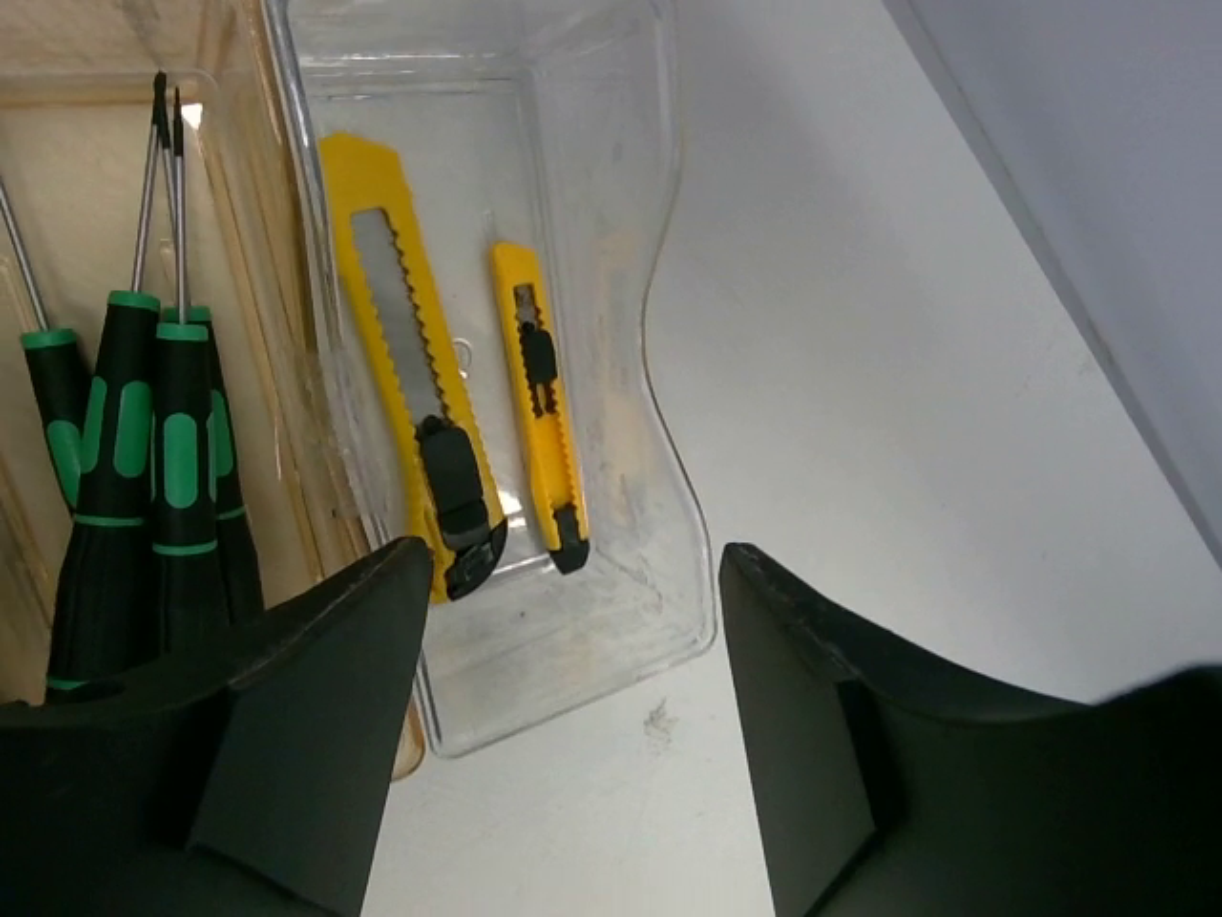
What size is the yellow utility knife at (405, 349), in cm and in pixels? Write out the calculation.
Real size ≈ 12.4 cm
Endpoints: (344, 135), (473, 587)
Apparent size = √((473 - 344)² + (587 - 135)²) = 470 px
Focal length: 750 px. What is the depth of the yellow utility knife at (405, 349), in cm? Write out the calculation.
Depth = focal length · real size / apparent size = 750 · 12.4 / 470 = 19.8 cm
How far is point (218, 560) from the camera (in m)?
0.173
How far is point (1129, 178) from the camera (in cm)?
28.6
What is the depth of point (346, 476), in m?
0.162
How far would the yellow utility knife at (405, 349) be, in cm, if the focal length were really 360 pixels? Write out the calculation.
Depth = focal length · real size / apparent size = 360 · 12.4 / 470 = 9.5 cm
